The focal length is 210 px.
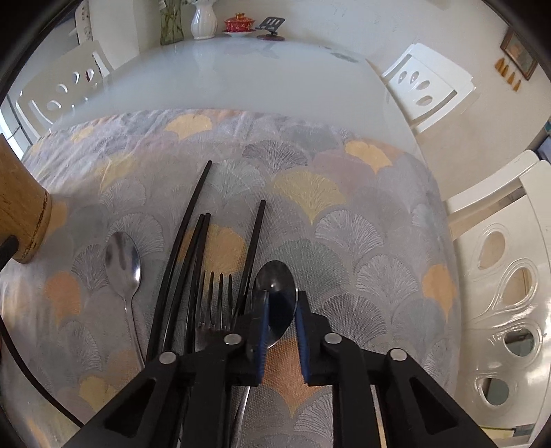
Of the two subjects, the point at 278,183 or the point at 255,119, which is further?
the point at 255,119

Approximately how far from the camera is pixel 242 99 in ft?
0.756

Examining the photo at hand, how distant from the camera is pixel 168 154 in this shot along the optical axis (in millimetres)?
169

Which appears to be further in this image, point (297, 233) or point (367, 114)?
point (367, 114)

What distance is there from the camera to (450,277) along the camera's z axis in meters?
0.151

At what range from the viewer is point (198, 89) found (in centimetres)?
23.9

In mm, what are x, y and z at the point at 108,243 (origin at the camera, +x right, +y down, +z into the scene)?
(-131, -1, 126)

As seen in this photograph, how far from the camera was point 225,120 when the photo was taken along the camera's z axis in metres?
0.192

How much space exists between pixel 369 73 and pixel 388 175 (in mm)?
451

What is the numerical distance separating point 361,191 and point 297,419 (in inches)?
7.22

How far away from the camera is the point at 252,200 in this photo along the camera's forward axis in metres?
0.158

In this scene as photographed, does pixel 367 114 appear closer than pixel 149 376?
No

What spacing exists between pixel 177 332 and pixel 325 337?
0.091m

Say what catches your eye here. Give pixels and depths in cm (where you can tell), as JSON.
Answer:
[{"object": "red lidded cup", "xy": [238, 22]}, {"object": "bare glossy tabletop", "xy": [258, 79], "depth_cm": 26.6}, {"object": "large spoon", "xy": [275, 299], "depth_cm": 10.8}, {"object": "white vase", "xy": [203, 20]}, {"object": "smaller spoon", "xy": [122, 265], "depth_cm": 12.3}]

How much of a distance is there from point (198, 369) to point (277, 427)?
8.6 cm

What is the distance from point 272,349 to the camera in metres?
0.118

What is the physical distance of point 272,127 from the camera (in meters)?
0.194

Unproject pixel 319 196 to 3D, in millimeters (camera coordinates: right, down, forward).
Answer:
(35, -39, 166)
